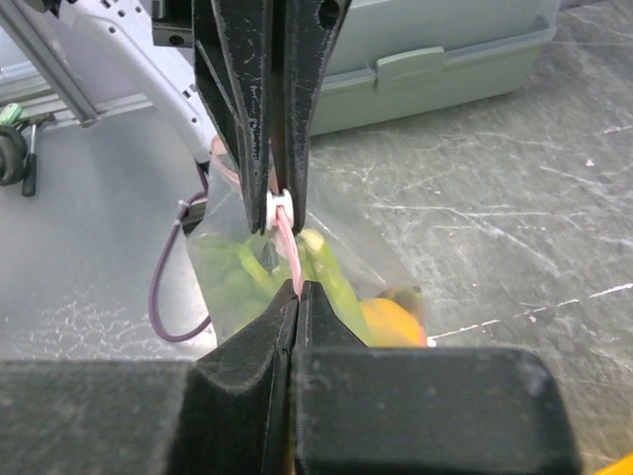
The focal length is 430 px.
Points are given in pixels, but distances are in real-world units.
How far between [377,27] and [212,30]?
1.357 ft

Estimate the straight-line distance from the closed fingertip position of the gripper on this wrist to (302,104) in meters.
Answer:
0.07

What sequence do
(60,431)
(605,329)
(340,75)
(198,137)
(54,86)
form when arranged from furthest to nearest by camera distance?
(54,86) → (340,75) → (605,329) → (198,137) → (60,431)

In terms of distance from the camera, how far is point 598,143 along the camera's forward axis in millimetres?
614

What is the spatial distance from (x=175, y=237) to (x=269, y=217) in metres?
0.48

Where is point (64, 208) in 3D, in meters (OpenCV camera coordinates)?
(-0.381, -0.044, 0.650)

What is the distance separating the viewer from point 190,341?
1.737 ft

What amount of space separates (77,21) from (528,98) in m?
0.62

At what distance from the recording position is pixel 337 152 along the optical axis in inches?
25.64

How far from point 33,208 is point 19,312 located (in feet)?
0.56

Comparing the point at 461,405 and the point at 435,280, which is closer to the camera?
the point at 461,405

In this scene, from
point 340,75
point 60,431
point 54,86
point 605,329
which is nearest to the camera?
point 60,431

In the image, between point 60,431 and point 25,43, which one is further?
point 25,43

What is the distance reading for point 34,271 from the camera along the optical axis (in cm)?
60.4

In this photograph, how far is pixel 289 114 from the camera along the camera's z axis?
154mm

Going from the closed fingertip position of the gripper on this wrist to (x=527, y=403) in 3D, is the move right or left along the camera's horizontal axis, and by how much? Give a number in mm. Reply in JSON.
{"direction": "right", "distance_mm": 20}

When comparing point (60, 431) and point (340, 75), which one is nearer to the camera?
point (60, 431)

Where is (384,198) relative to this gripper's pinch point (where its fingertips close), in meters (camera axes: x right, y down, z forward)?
(0.100, -0.073, 0.456)

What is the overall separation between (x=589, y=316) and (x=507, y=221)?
15.0 centimetres

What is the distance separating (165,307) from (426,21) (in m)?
0.49

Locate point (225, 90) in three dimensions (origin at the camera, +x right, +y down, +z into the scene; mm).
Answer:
(-36, -57, 167)

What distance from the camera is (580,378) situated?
468mm

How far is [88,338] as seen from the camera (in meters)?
0.55

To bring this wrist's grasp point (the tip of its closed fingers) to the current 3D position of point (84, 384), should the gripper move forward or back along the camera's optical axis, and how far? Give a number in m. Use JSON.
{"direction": "back", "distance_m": 0.117}

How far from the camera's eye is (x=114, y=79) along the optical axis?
71.9 centimetres

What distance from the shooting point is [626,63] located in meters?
0.68

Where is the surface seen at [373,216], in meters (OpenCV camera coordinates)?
(0.079, -0.029, 0.593)
